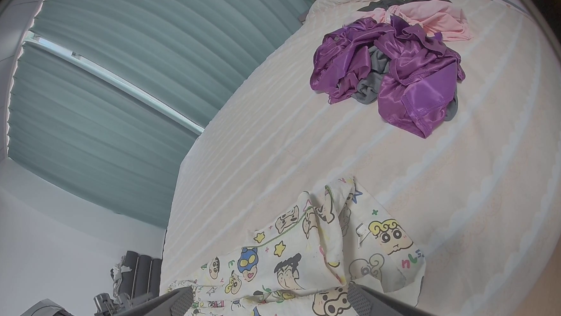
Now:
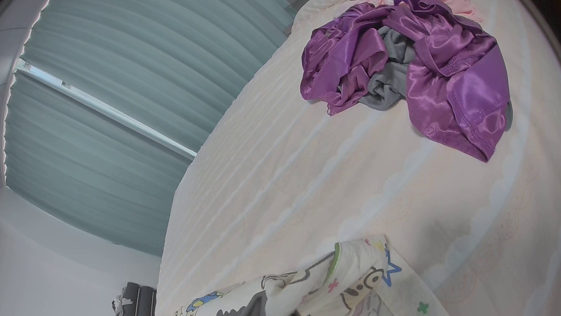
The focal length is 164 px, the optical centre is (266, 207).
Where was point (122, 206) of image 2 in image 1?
[126, 177]
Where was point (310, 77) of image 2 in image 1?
[319, 73]
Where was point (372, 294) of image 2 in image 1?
[345, 208]
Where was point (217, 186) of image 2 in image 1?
[232, 154]
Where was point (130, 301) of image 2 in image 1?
[129, 269]
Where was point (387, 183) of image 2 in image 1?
[359, 148]
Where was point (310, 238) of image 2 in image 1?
[309, 181]
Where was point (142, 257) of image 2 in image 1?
[142, 228]
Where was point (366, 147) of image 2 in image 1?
[350, 127]
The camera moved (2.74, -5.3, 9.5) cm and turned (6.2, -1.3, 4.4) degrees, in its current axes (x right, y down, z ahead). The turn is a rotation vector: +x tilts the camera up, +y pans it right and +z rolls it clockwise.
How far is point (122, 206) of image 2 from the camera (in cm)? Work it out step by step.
Match in image 1: (126, 177)
Lens distortion: too large to triangulate
Estimated depth ≈ 150.3 cm
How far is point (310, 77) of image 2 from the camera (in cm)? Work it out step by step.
Match in image 1: (319, 73)
Lens distortion: too large to triangulate
Estimated depth ≈ 25.2 cm
